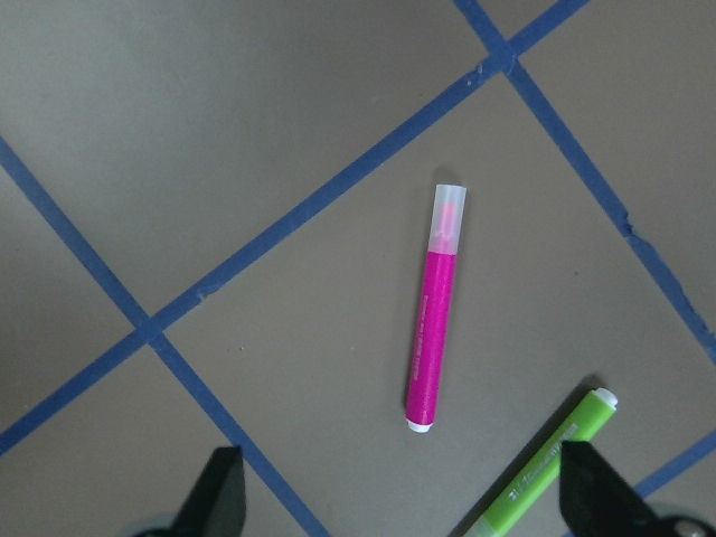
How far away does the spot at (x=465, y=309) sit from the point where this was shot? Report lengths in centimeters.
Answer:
approx. 26.5 cm
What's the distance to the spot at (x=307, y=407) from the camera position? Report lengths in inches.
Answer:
approx. 10.7 in
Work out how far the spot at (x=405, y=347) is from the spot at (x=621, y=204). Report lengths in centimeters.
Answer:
approx. 12.9 cm
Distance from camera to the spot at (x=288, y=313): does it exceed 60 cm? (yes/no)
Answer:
no
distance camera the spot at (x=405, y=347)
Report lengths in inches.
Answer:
approx. 10.6 in
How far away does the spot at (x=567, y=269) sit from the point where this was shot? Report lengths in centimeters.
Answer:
approx. 26.0 cm
